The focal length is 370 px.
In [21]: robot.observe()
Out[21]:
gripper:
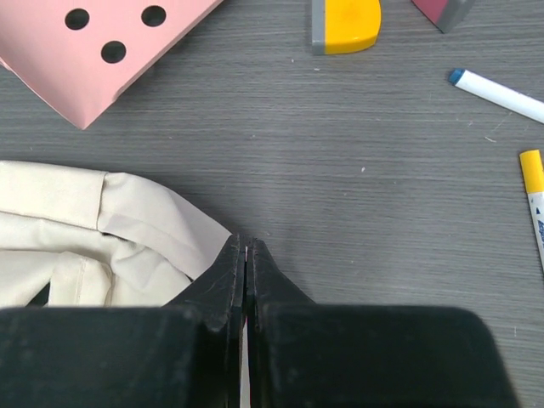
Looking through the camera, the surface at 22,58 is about 10 inches away.
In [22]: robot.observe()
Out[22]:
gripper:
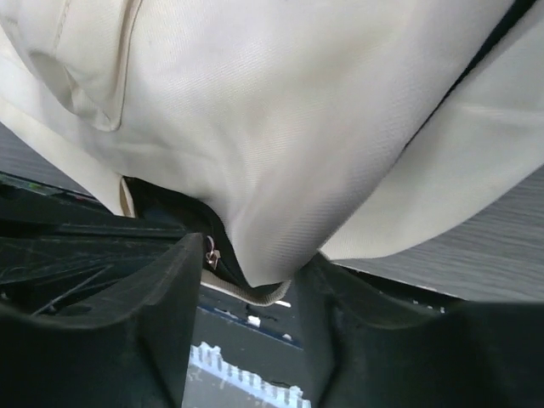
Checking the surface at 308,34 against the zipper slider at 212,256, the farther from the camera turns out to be the zipper slider at 212,256.
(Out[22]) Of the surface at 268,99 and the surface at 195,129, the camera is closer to the surface at 268,99.
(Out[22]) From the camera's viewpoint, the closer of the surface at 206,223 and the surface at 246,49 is the surface at 246,49.
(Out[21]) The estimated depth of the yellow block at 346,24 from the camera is 11 inches.
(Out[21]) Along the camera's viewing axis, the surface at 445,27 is 11 inches out.
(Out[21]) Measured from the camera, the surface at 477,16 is 12 inches away.
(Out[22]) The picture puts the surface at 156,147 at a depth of 7 inches.
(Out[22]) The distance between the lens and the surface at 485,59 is 5 inches.
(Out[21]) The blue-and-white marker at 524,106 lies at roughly 11 inches from the camera.
